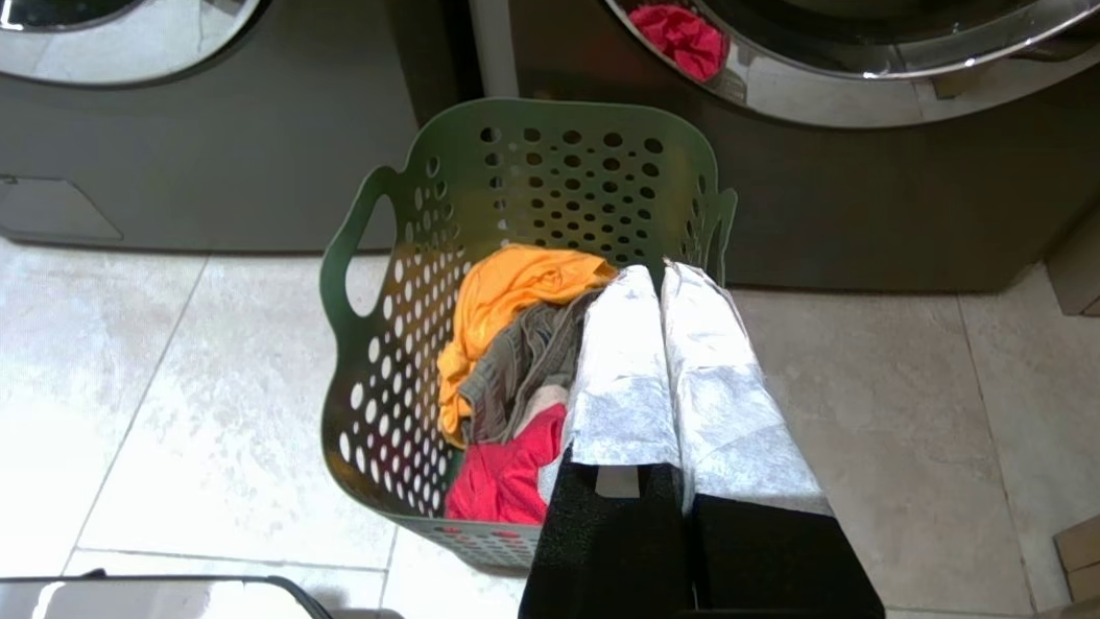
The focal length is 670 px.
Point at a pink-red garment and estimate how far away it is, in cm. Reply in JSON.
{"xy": [686, 38], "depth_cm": 56.3}
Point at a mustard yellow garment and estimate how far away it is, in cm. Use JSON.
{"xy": [528, 276], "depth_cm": 73.0}
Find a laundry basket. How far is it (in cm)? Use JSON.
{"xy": [583, 176], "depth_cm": 69.6}
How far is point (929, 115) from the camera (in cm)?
59.9
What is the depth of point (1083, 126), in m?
0.631
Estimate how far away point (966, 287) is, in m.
0.866
